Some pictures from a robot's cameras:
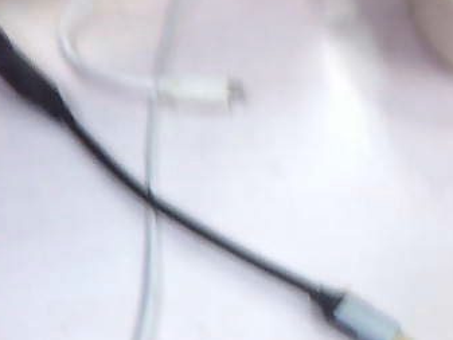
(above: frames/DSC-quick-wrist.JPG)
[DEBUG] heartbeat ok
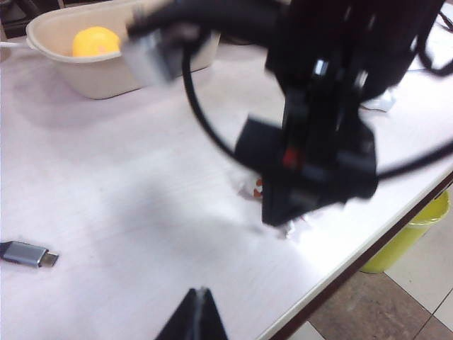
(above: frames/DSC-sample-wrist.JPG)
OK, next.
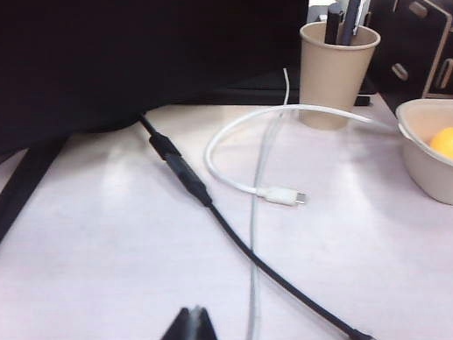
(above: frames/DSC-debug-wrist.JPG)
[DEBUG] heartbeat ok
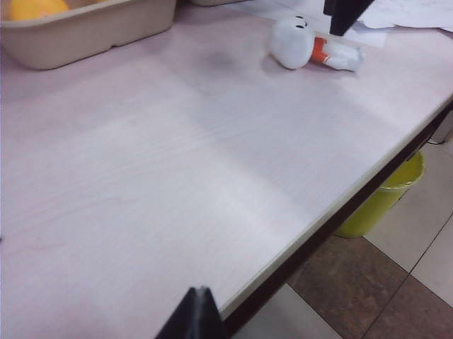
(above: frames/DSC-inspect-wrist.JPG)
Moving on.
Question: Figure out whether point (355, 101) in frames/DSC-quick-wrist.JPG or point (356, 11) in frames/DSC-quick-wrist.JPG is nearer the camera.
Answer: point (355, 101) in frames/DSC-quick-wrist.JPG

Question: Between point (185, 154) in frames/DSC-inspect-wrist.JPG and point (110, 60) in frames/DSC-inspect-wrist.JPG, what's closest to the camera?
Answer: point (185, 154) in frames/DSC-inspect-wrist.JPG

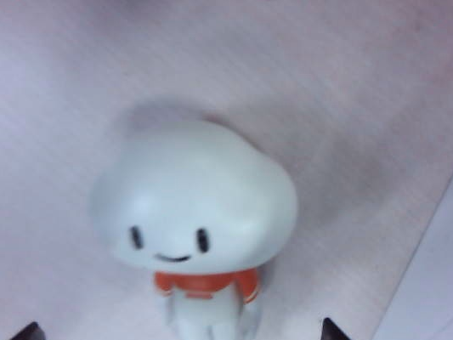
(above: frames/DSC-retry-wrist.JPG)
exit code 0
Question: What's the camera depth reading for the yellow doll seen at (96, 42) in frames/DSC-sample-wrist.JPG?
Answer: roughly 29.9 centimeters

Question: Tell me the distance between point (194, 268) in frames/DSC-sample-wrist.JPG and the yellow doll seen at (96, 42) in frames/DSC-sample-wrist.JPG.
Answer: roughly 23.2 centimeters

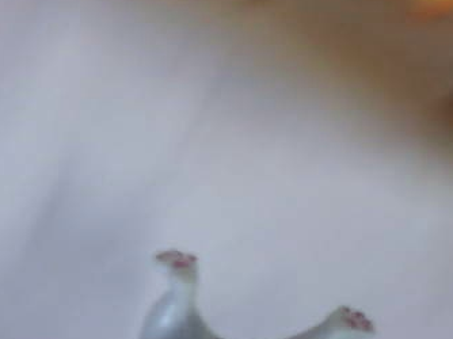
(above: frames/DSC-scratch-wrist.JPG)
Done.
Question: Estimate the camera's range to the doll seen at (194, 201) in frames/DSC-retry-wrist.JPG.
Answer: roughly 9.3 centimeters

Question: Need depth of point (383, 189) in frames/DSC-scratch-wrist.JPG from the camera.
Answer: roughly 17.7 centimeters

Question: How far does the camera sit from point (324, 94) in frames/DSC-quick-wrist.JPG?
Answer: roughly 28.9 centimeters

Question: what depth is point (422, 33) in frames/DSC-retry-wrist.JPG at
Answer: roughly 10.4 centimeters

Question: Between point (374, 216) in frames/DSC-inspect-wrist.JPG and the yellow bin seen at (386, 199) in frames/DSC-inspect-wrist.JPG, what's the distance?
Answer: roughly 8.4 centimeters

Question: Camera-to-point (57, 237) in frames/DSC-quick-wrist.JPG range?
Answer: roughly 23.0 centimeters

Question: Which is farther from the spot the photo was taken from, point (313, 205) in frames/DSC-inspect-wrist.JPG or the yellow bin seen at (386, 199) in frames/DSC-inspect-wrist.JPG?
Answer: the yellow bin seen at (386, 199) in frames/DSC-inspect-wrist.JPG

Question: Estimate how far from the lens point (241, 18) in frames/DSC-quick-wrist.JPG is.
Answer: roughly 34.1 centimeters

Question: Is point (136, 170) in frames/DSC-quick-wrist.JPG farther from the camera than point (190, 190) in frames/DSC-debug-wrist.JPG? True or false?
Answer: false

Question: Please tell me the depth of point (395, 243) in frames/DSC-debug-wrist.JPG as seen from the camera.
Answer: roughly 28.8 centimeters

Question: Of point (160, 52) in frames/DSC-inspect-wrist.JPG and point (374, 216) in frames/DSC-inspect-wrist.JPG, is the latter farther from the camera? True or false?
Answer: true

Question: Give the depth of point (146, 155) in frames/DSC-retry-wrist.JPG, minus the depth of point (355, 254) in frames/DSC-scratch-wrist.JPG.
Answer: -8.1 centimeters

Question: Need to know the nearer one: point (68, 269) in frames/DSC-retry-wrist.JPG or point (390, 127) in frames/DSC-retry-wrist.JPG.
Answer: point (390, 127) in frames/DSC-retry-wrist.JPG

